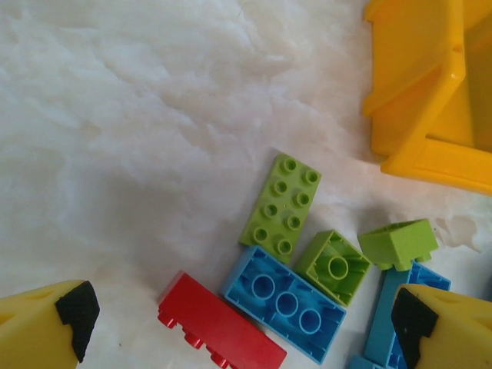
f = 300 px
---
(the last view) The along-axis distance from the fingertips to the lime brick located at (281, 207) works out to 92 mm.
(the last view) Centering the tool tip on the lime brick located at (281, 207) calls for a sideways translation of 23 mm to the right.
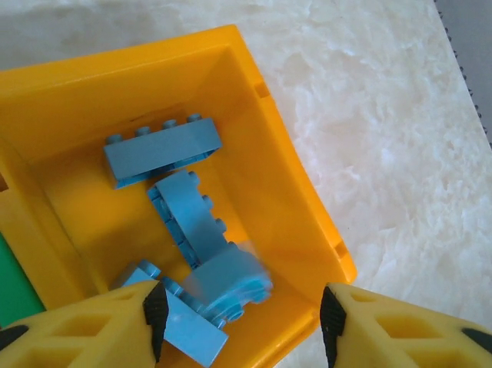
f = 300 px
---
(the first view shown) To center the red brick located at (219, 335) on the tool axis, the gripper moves 11 mm to the left and 51 mm down.
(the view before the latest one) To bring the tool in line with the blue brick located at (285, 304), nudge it right.
